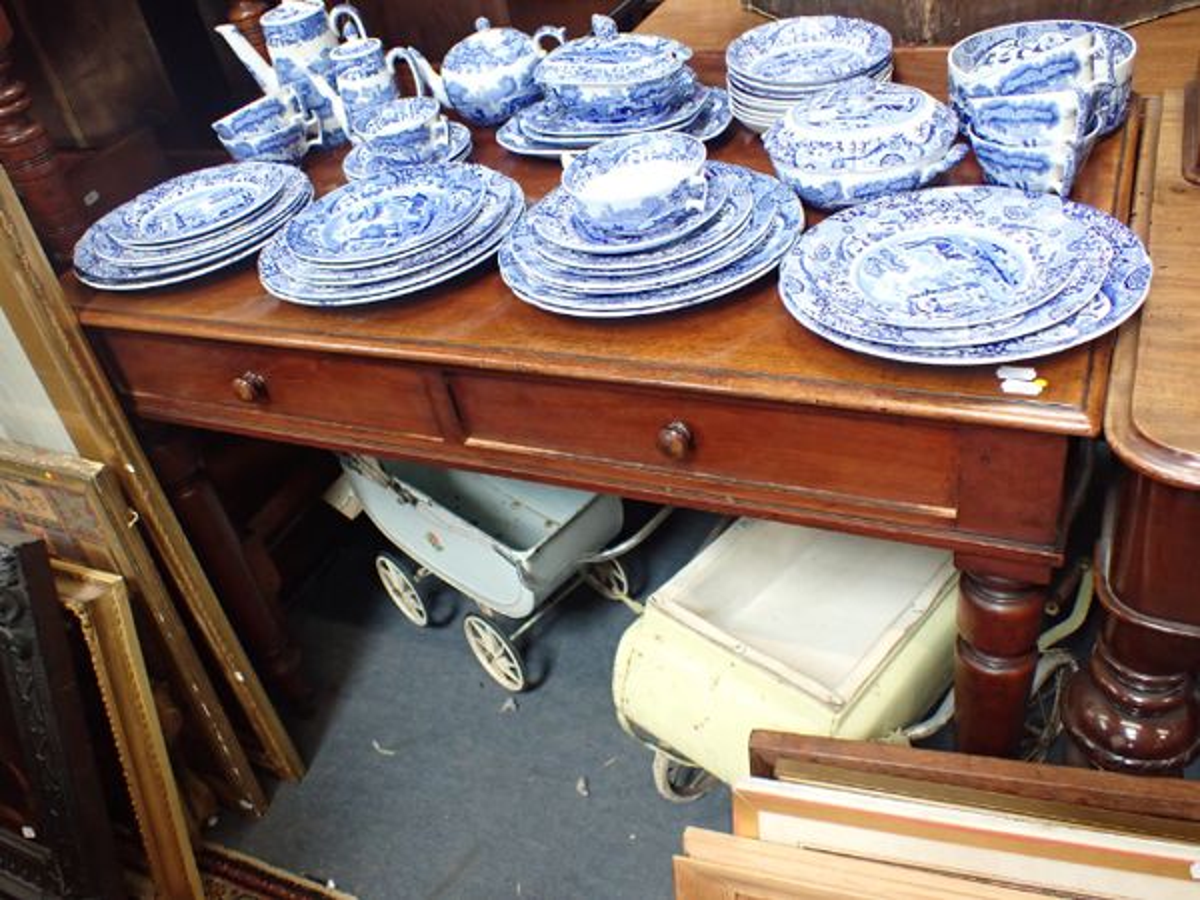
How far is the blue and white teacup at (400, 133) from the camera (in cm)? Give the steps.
Edges: (353, 129), (448, 129)
True size ~ 10.2 cm
Size in the image = 448 - 353 = 95 px
Focal length ~ 1090 px
Distance = focal length * true size / size in the image = 1090 * 10.2 / 95 = 117.0 cm
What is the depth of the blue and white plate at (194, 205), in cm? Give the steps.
Edges: (109, 235), (302, 171)
True size ~ 21.9 cm
Size in the image = sqrt((302 - 109)**2 + (235 - 171)**2) = 203 px
Distance = focal length * true size / size in the image = 1090 * 21.9 / 203 = 117.6 cm
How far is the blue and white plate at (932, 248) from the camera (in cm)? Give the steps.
Edges: (788, 258), (1082, 258)
True size ~ 23.1 cm
Size in the image = 1082 - 788 = 294 px
Distance = focal length * true size / size in the image = 1090 * 23.1 / 294 = 85.6 cm
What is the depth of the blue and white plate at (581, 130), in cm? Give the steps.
Edges: (516, 123), (713, 104)
True size ~ 21.2 cm
Size in the image = sqrt((713 - 516)**2 + (123 - 104)**2) = 198 px
Distance = focal length * true size / size in the image = 1090 * 21.2 / 198 = 116.7 cm
